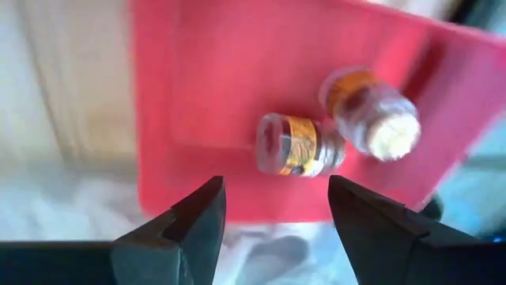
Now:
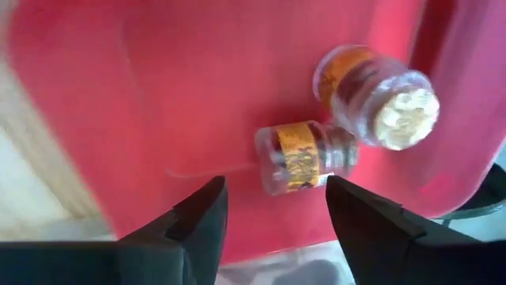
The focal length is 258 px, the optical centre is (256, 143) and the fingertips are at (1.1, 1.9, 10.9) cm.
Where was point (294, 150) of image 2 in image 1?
[301, 136]
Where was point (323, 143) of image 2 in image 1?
[321, 140]
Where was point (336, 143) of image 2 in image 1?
[330, 144]
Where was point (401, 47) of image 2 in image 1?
[396, 82]
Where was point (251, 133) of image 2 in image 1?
[258, 119]
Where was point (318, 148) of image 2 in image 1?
[317, 142]
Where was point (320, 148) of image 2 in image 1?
[318, 143]
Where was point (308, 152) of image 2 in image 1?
[311, 141]
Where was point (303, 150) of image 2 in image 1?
[308, 138]
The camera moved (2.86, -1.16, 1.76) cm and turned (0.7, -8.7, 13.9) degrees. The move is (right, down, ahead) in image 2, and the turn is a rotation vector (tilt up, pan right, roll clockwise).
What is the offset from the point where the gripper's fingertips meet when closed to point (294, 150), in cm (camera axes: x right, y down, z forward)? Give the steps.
Match in image 1: (301, 136)
Lens distortion: small
With the camera's turn undone = (301, 136) rotated by (-0.7, 8.7, -13.9) degrees = (340, 123)
Parallax in x = 340 − 294 = 46 px
Pixels from centre = 340 − 256 = 84 px
Depth = (focal length × move right − pixels from centre × move ahead) ÷ parallax = (258 × 2.86 − 84 × 1.76) ÷ 46 = (737.88 − 147.84) ÷ 46 = 590.04 ÷ 46 = 12.8 cm
Right of the camera = (x − centre x) × depth ÷ focal length = (294 − 256) × 12.8 ÷ 258 = 1.9 cm
Down from the camera = (y − centre y) × depth ÷ focal length = (150 − 143) × 12.8 ÷ 258 = 0.3 cm
Offset = (right, down, depth) − fingertips = (1.9, 0.3, 12.8) − (1.1, 1.9, 10.9) = (0.8, -1.6, 1.9) cm
Is that point where the fingertips would close? no
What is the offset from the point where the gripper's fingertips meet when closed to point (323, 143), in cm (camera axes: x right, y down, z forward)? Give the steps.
Match in image 1: (321, 140)
Lens distortion: small
With the camera's turn undone = (321, 140) rotated by (-0.7, 8.7, -13.9) degrees = (362, 122)
Parallax in x = 362 − 323 = 39 px
Pixels from centre = 362 − 256 = 106 px
Depth = (focal length × move right − pixels from centre × move ahead) ÷ parallax = (258 × 2.86 − 106 × 1.76) ÷ 39 = (737.88 − 186.56) ÷ 39 = 551.32 ÷ 39 = 14.1 cm
Right of the camera = (x − centre x) × depth ÷ focal length = (323 − 256) × 14.1 ÷ 258 = 3.7 cm
Down from the camera = (y − centre y) × depth ÷ focal length = (143 − 143) × 14.1 ÷ 258 = 0.0 cm
Offset = (right, down, depth) − fingertips = (3.7, 0.0, 14.1) − (1.1, 1.9, 10.9) = (2.6, -1.9, 3.2) cm
Is that point where the fingertips would close? no
